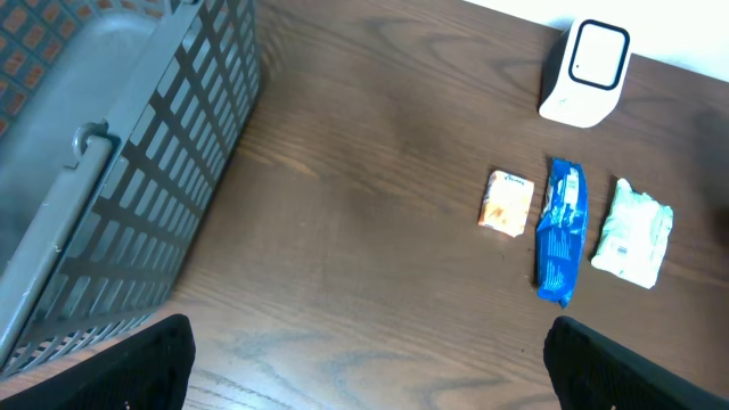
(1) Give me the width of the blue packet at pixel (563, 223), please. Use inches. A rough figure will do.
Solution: roughly 2 in
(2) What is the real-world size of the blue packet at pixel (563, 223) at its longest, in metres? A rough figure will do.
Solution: 0.18 m end to end.
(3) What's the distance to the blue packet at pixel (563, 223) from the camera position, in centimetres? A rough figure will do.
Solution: Its depth is about 47 cm.
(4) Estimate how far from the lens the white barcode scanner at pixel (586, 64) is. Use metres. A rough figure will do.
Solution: 0.48 m, roughly.
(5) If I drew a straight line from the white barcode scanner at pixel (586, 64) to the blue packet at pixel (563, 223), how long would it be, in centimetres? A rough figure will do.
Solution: Just about 21 cm.
